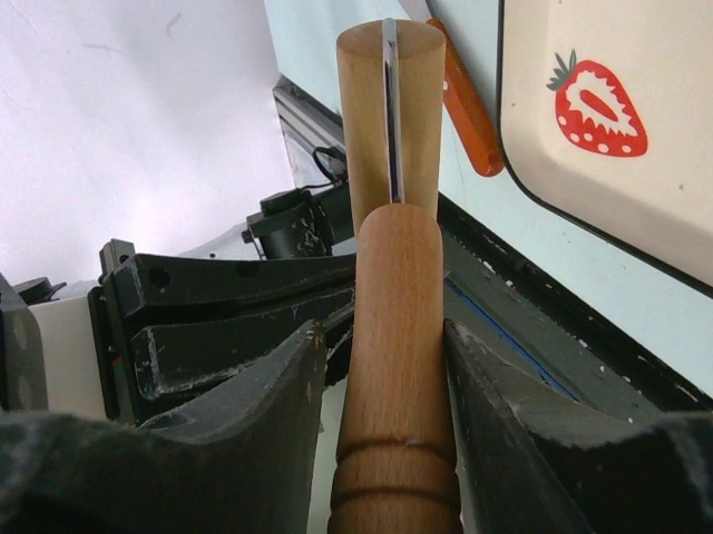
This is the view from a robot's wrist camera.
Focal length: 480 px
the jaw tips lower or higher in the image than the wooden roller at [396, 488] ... Higher
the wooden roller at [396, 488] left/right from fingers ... Right 0.003 meters
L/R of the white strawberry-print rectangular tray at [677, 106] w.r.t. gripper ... Right
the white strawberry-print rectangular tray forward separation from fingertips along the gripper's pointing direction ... 0.110 meters
